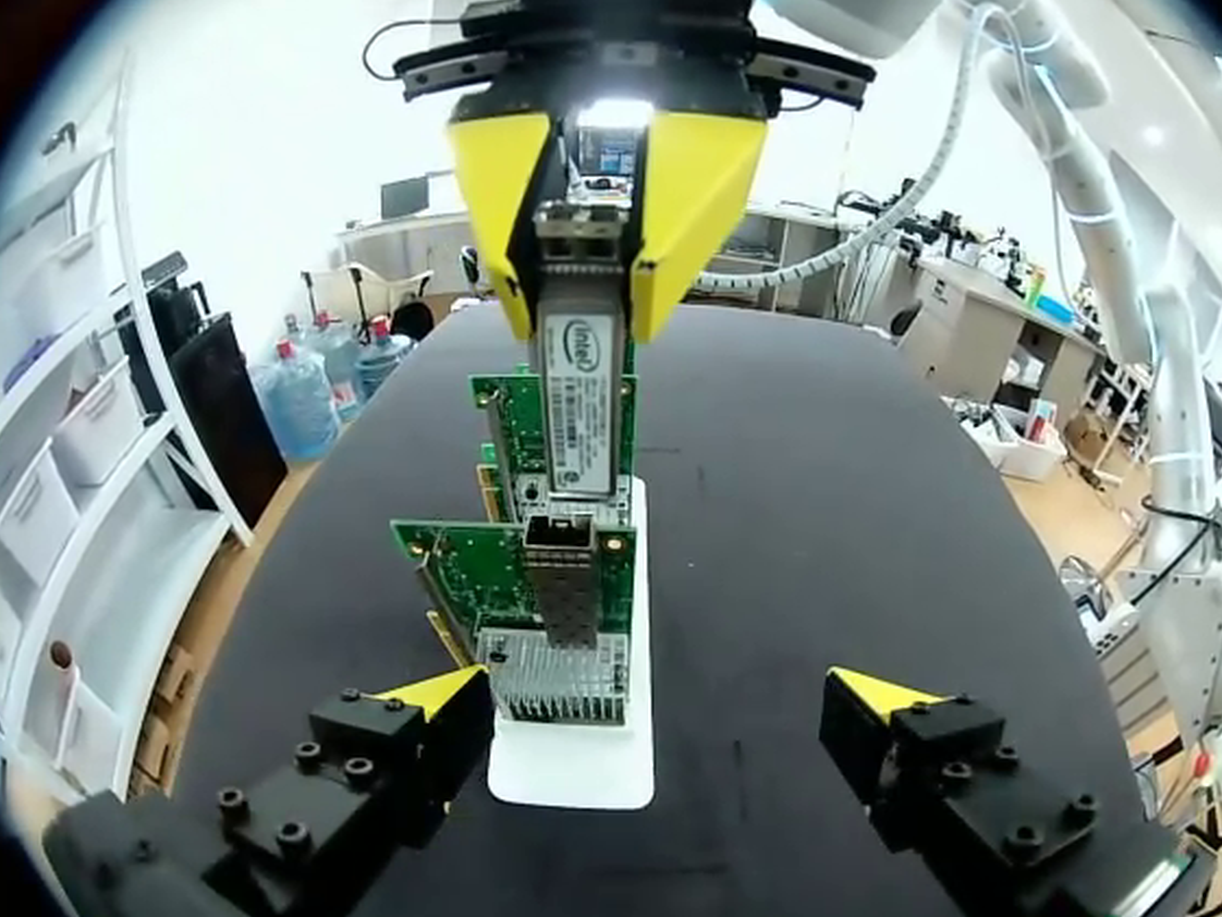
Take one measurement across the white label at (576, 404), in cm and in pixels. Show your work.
Real size ≈ 1.3 cm
Edge pixels: (547, 404), (611, 404)
Size in the image = 611 - 547 = 64 px
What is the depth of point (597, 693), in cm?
15.9
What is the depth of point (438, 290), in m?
2.76
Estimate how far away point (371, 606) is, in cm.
24.8
